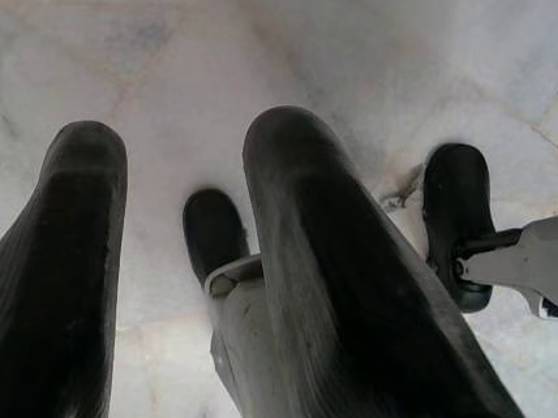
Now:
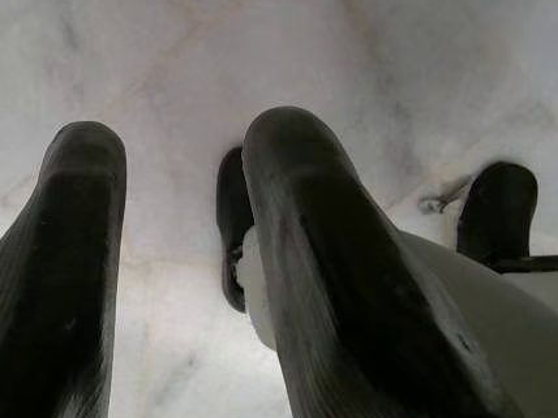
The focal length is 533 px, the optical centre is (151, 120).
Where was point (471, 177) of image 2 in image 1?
[422, 167]
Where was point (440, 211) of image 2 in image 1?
[401, 206]
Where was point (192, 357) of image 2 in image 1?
[203, 409]
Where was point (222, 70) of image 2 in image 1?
[160, 124]
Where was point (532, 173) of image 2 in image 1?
[477, 149]
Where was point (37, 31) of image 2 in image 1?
out of view
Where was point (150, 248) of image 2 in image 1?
[135, 311]
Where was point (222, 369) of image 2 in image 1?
[235, 414]
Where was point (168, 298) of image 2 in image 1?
[165, 357]
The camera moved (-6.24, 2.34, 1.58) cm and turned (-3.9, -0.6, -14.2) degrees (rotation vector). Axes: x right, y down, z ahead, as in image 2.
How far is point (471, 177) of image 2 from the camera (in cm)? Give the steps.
Same point in image 1: (422, 167)
Lens distortion: small
Corrected for the turn = (422, 167) rotated by (3.9, 0.6, 14.2) degrees = (411, 197)
Disparity in x = 411 - 471 = -60 px
Pixels from centre = 411 - 151 = 260 px
Depth = (focal length * move right - pixels from centre * move ahead) / disparity = (533 * (-6.24) - 260 * 1.58) / (-60) = (-3325.92 - 410.8) / (-60) = -3736.72 / (-60) = 62.3 cm
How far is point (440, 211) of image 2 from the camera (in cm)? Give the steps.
Same point in image 1: (401, 206)
Lens distortion: small
Corrected for the turn = (401, 206) rotated by (3.9, 0.6, 14.2) degrees = (381, 229)
Disparity in x = 381 - 440 = -59 px
Pixels from centre = 381 - 151 = 230 px
Depth = (focal length * move right - pixels from centre * move ahead) / disparity = (533 * (-6.24) - 230 * 1.58) / (-59) = (-3325.92 - 363.4) / (-59) = -3689.32 / (-59) = 62.5 cm
